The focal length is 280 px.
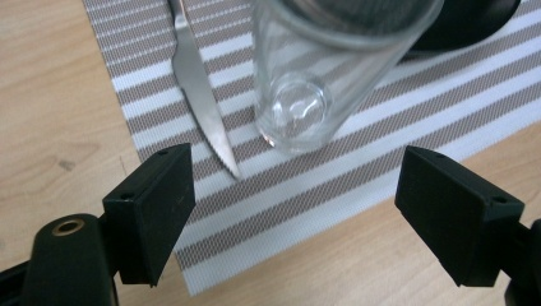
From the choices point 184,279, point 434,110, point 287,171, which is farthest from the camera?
point 434,110

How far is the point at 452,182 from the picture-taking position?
0.075m

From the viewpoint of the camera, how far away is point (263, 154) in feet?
0.592

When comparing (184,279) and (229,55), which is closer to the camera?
(184,279)

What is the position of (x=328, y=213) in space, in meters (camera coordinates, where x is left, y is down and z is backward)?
(-0.037, 0.038, -0.173)

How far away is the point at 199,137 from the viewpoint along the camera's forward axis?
0.593ft

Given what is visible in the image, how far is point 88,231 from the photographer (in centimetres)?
6.2

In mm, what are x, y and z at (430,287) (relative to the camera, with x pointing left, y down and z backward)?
(-97, 81, -165)

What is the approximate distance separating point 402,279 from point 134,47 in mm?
235

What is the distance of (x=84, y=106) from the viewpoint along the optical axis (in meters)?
0.182

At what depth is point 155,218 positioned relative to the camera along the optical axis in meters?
0.072

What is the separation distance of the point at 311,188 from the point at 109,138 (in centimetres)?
13.4

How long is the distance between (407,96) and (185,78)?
159 millimetres

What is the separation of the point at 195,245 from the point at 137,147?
7.3 centimetres

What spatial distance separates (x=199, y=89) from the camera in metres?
0.188

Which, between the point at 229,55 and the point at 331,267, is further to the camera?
the point at 229,55

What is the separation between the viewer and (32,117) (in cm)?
17.7

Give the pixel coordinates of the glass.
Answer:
(319, 70)
